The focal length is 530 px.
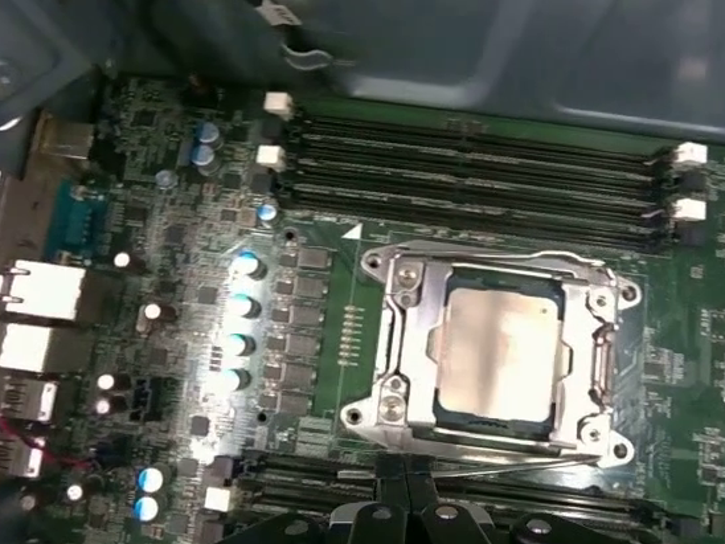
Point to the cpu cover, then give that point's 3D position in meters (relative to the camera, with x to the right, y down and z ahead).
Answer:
(597, 356), at (0.082, 0.030, 0.182)

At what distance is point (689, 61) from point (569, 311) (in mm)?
86

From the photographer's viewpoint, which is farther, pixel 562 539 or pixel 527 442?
pixel 527 442

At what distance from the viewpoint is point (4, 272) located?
0.163 meters

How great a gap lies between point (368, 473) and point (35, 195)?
0.478 ft

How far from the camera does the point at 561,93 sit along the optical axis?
0.606ft

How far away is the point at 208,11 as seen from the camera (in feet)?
0.534

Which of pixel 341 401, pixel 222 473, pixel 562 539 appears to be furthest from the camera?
pixel 341 401

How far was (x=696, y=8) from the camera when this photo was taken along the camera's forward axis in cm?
13.6

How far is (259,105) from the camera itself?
0.204 m

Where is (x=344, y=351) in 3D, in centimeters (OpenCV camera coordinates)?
(-0.6, 2.8, 18.8)

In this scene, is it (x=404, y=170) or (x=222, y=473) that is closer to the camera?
(x=222, y=473)

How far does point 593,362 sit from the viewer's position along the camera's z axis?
181 mm

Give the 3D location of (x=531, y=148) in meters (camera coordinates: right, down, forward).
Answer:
(0.064, -0.046, 0.197)

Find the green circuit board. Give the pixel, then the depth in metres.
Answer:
(109, 151), 0.190 metres

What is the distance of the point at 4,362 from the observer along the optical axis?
16.1cm

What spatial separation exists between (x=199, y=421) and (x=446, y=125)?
0.464ft

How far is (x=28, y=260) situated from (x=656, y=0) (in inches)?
8.00

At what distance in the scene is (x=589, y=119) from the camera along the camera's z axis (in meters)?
0.196
